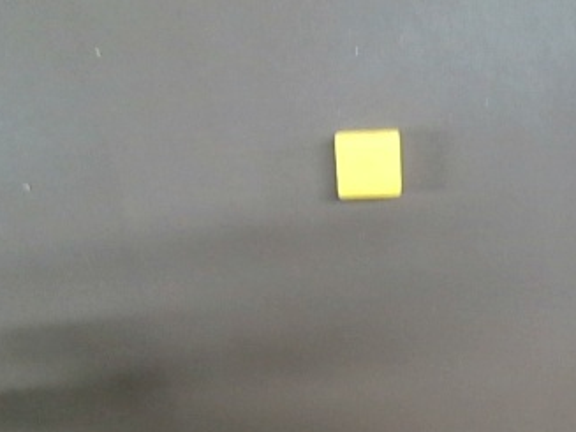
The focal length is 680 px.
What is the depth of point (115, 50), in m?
0.554
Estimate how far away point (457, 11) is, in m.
0.537
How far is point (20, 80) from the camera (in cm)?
56.3
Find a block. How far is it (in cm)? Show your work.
Location: (370, 164)
Endpoints: (368, 131), (368, 198)
Apparent size = 198 - 131 = 67 px
Physical size: about 5.0 cm
Distance from the camera = focal length * physical size / apparent size = 680 * 5.0 / 67 = 50.7 cm
